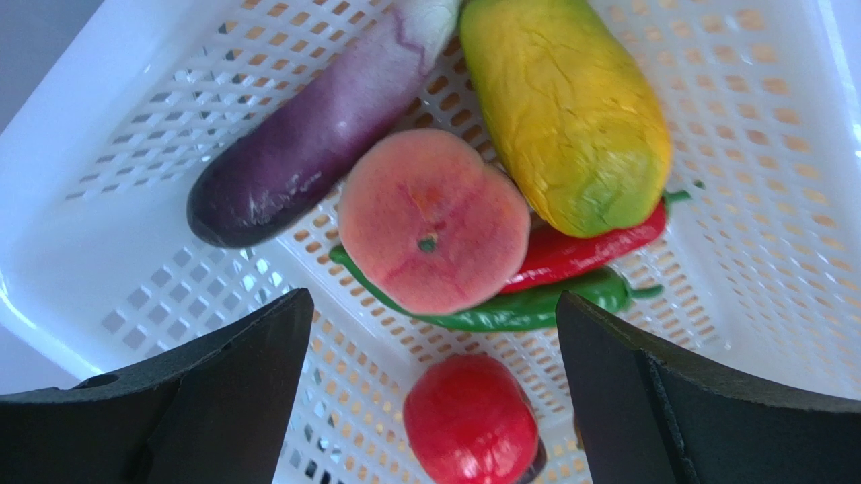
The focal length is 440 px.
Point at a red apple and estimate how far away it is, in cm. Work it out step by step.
Pixel: (470, 423)
Edges: (403, 418), (534, 418)
Size in pixels = 534 - 403 = 131 px
Physical size ≈ 7.3 cm
Depth = focal length · physical size / size in pixels = 440 · 7.3 / 131 = 24.5 cm
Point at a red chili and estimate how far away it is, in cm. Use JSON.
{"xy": [591, 252], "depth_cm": 21.3}
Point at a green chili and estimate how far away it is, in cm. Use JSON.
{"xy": [525, 308], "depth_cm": 23.6}
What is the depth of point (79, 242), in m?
0.16
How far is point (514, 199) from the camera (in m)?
0.18
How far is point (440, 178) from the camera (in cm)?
16.6
